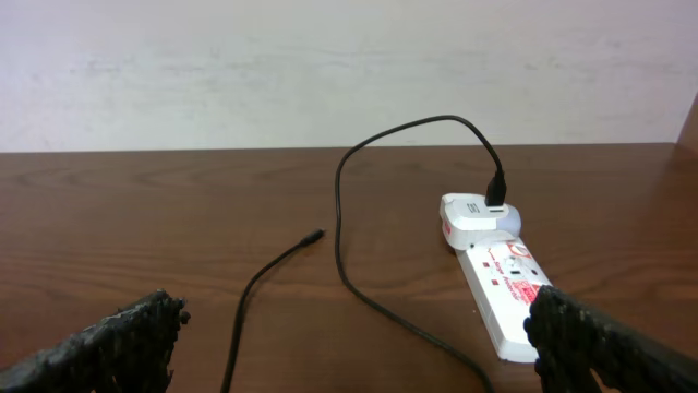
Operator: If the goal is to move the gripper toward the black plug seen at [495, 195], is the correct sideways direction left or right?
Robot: Right.
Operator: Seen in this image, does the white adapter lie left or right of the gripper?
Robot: Right.
